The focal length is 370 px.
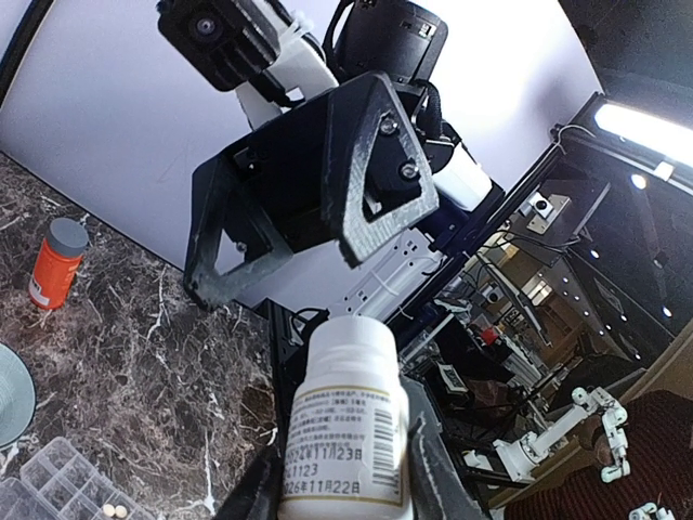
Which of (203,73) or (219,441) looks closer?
(203,73)

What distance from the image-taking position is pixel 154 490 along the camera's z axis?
30.4cm

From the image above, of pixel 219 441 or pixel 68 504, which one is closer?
pixel 68 504

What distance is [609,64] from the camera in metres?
2.046

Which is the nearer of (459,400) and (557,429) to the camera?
(557,429)

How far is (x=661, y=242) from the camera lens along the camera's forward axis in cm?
303.2

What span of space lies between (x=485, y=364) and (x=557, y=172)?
308.7 cm

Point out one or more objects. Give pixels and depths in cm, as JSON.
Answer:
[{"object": "bottle", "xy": [344, 417], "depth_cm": 8.4}]

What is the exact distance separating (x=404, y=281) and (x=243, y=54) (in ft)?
1.441

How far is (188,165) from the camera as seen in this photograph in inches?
24.82

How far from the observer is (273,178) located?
17.7cm

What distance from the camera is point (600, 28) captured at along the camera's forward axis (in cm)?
187.3

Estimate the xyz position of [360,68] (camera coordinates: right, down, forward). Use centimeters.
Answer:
(1.4, -11.8, 20.7)

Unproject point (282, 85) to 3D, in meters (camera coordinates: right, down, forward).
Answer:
(-0.026, -0.084, 0.163)

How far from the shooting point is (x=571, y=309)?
483.2cm

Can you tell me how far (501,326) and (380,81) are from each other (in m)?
4.454

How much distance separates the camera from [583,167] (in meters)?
0.689

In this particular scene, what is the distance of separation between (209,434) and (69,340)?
0.693 feet
